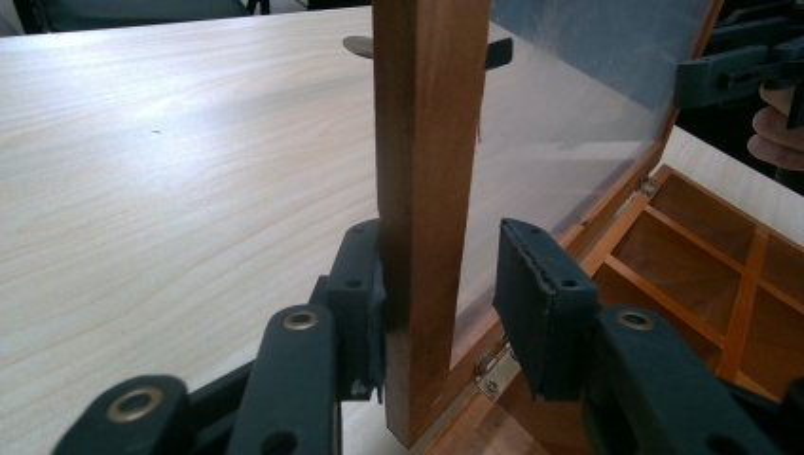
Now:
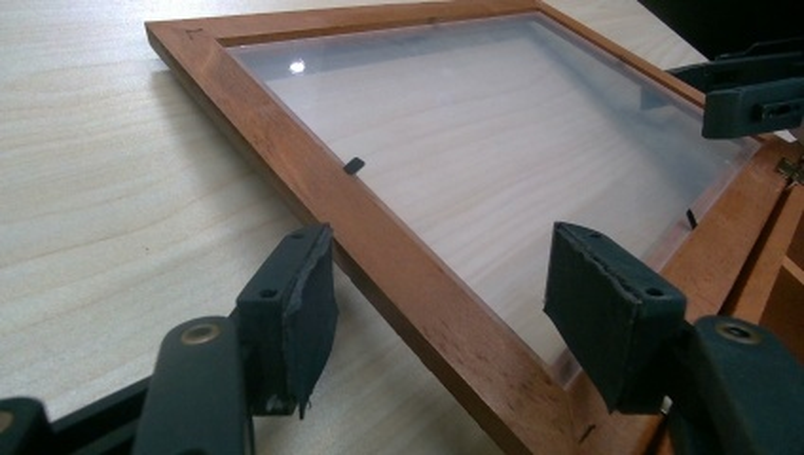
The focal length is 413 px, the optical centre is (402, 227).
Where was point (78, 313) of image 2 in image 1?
[76, 384]
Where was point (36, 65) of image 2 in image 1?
[38, 211]
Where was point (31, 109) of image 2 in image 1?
[36, 244]
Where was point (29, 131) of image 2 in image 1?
[35, 260]
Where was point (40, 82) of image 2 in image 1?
[41, 223]
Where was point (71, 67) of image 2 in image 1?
[63, 207]
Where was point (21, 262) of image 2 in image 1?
[34, 354]
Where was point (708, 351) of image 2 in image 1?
on the gripper
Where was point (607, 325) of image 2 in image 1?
on the gripper
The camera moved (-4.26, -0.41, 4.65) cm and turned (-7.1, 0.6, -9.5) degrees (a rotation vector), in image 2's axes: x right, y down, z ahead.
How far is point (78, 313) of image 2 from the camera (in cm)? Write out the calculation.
Same point in image 1: (76, 384)
Lens distortion: small
With the camera's turn undone = (76, 384) rotated by (7.1, -0.6, 9.5) degrees = (62, 275)
Disparity in y = 275 − 313 = -38 px
Pixels from centre = 275 − 227 = 48 px
Depth = (focal length × move down − pixels from centre × move ahead) / disparity = (413 × (-0.41) − 48 × 4.65) / (-38) = (-169.33 − 223.2) / (-38) = -392.53 / (-38) = 10.3 cm
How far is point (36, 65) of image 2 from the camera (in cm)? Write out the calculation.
Same point in image 1: (38, 211)
Lens distortion: small
With the camera's turn undone = (38, 211) rotated by (7.1, -0.6, 9.5) degrees = (34, 96)
Disparity in y = 96 − 65 = 31 px
Pixels from centre = 96 − 227 = -131 px
Depth = (focal length × move down − pixels from centre × move ahead) / disparity = (413 × (-0.41) − (-131) × 4.65) / 31 = (-169.33 − (-609.15)) / 31 = 439.82 / 31 = 14.2 cm
